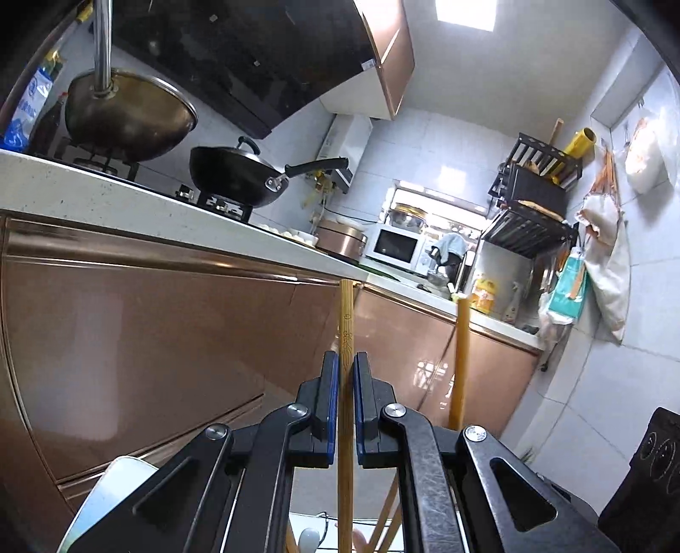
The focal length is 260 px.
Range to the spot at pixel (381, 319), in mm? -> 1116mm.
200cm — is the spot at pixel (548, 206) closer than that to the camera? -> Yes.
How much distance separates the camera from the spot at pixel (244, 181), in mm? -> 573mm.
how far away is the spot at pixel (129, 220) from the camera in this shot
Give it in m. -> 0.180m.
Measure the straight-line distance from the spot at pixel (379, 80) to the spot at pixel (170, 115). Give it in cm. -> 94.6cm.
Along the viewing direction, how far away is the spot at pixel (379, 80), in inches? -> 33.7in.
